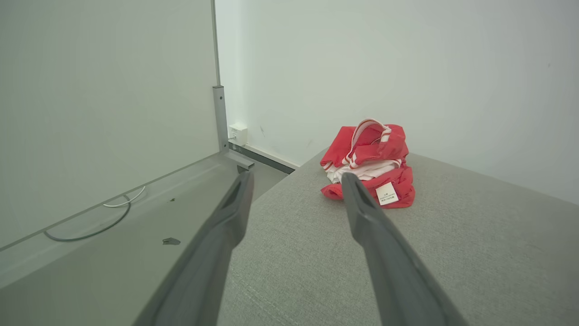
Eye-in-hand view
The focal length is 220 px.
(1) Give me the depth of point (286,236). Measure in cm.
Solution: 30.2 cm
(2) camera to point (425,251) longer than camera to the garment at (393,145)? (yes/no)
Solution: no
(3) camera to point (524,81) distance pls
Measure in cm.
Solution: 49.7 cm
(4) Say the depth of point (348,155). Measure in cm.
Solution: 37.5 cm
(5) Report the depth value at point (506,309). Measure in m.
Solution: 0.211 m
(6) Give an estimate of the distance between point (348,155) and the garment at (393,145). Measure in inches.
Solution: 2.9 in
